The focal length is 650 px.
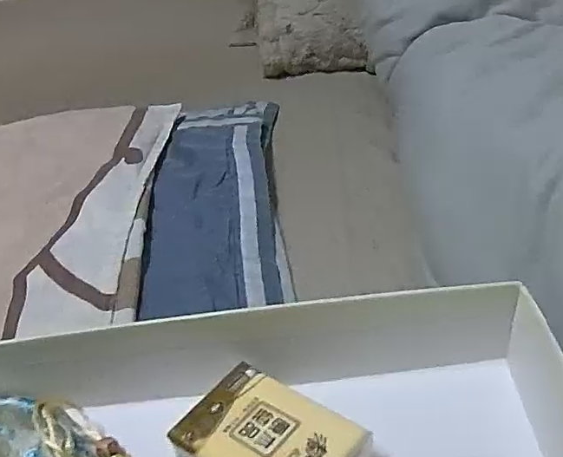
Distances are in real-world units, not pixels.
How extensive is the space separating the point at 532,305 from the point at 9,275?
0.325 meters

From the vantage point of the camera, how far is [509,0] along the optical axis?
1.465 ft

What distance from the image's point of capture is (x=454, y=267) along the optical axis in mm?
343

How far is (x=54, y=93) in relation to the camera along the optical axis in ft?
2.208

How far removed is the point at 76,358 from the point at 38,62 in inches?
22.33

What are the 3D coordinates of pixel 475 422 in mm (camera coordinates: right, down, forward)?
(88, 89, 276)

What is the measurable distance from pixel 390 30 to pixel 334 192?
0.470 feet

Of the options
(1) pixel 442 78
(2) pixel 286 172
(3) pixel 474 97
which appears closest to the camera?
(3) pixel 474 97

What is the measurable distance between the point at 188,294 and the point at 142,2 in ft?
2.065

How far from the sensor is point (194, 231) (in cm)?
41.5

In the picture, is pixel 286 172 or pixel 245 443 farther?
pixel 286 172

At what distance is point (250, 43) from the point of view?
737mm

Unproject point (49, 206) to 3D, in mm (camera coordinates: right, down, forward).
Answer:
(-171, -20, 455)

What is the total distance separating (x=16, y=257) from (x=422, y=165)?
0.278 m

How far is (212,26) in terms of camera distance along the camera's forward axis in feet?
2.577

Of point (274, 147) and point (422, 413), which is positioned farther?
point (274, 147)

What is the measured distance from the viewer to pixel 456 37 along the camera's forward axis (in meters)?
0.441

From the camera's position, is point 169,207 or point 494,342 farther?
point 169,207

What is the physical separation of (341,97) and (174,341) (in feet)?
1.255

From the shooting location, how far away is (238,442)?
0.826 feet

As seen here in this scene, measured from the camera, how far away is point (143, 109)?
1.824 ft

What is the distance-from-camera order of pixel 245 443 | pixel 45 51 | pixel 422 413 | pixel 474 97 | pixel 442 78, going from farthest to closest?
pixel 45 51
pixel 442 78
pixel 474 97
pixel 422 413
pixel 245 443

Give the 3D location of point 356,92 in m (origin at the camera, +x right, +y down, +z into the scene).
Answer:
(0.070, -0.134, 0.623)
